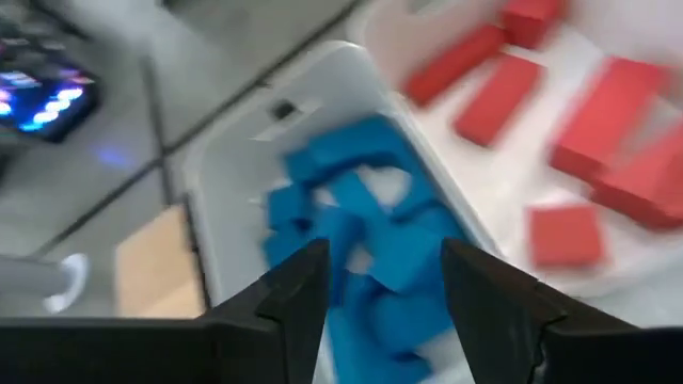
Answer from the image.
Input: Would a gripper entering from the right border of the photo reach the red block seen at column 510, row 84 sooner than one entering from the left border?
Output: Yes
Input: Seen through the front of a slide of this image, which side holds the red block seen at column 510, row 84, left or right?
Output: Right
